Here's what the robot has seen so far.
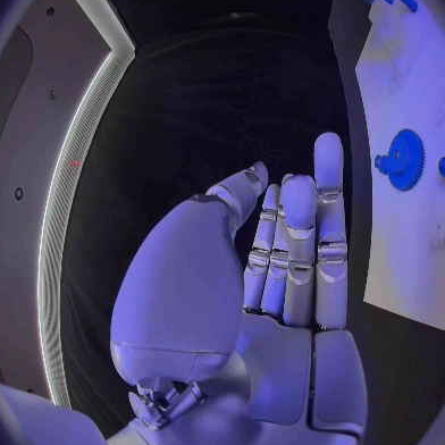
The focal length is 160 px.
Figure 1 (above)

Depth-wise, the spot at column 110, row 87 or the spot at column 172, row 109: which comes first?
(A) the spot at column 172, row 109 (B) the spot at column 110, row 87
(A) the spot at column 172, row 109
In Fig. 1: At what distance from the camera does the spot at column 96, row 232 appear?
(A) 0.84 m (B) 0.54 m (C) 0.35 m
(A) 0.84 m
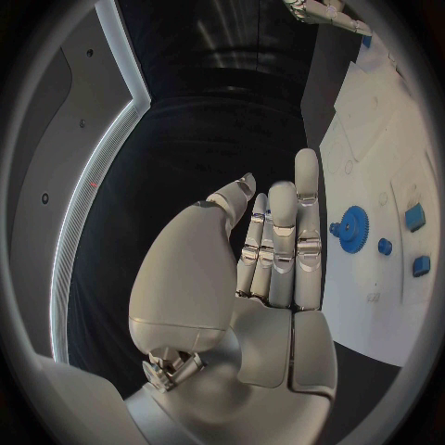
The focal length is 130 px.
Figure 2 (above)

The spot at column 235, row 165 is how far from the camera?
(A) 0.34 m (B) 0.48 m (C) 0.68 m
(C) 0.68 m
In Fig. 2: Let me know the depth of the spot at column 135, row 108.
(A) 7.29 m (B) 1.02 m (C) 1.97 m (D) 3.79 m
(B) 1.02 m
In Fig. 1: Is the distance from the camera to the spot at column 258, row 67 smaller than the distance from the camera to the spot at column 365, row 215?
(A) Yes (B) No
(B) No
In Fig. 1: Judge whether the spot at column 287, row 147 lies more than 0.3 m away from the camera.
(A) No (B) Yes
(B) Yes
